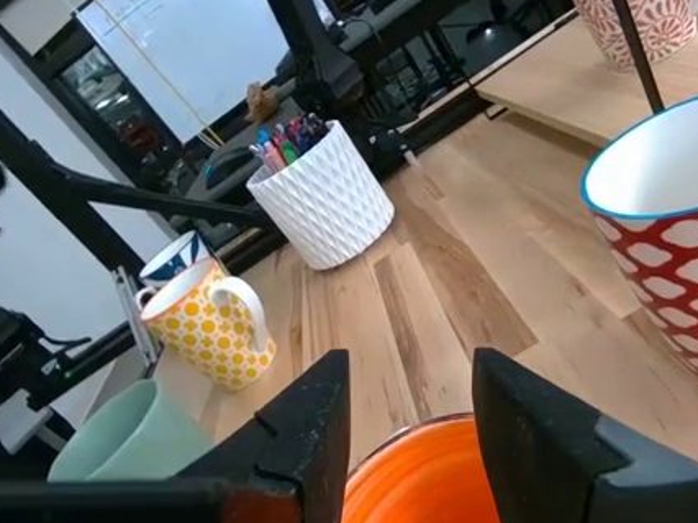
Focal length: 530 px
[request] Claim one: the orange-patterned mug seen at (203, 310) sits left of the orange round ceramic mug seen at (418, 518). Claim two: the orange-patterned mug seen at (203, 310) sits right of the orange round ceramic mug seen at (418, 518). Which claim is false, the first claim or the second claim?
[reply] the second claim
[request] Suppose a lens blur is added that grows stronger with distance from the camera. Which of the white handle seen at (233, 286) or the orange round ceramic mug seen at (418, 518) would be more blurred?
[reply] the white handle
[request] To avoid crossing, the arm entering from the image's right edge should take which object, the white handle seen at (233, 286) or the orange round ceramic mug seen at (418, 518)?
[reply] the orange round ceramic mug
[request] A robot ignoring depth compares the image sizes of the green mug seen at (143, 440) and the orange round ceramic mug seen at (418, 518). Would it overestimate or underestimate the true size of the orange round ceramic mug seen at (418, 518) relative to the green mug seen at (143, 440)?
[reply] overestimate
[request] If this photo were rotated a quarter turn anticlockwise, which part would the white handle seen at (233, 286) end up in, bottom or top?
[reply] bottom
